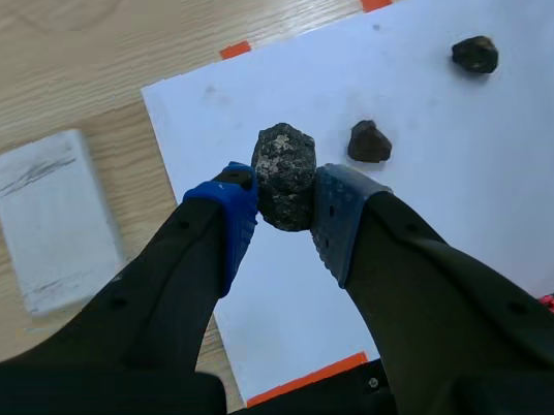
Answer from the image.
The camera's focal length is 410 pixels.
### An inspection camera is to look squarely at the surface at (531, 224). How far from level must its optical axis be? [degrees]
90

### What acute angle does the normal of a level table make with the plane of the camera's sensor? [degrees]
84

